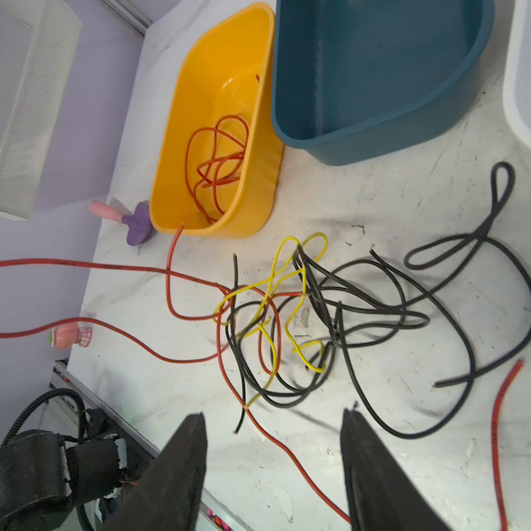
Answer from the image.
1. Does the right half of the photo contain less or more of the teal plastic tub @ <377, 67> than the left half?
More
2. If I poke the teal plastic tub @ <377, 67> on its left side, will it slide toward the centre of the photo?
No
